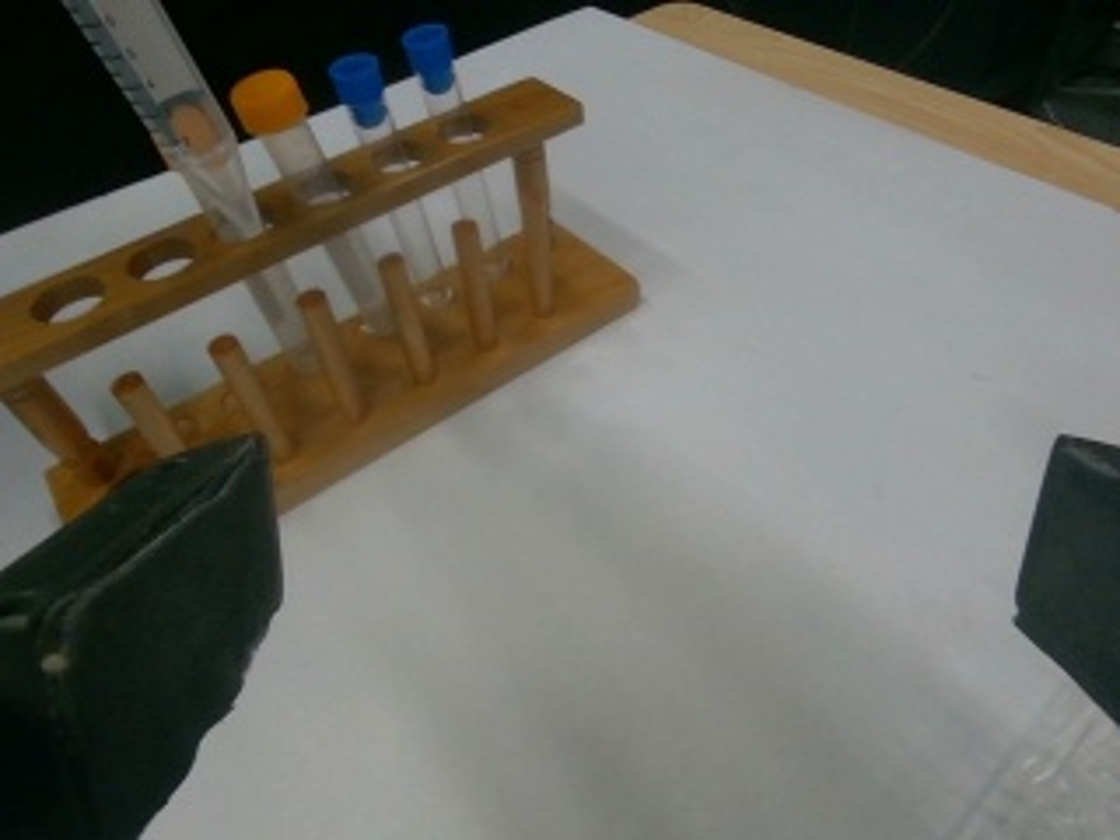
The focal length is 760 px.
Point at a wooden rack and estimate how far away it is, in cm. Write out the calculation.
Pixel: (337, 414)
Endpoints: (247, 243), (342, 472)
Span in pixels = sqrt((342 - 247)^2 + (472 - 243)^2) = 248 px
True span: about 8.7 cm
Depth = focal length * true span / span in pixels = 760 * 8.7 / 248 = 26.7 cm
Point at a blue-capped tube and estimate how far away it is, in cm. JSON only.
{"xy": [355, 78], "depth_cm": 24.9}
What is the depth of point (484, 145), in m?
0.28
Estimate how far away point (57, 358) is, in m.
0.23
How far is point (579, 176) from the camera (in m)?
0.42
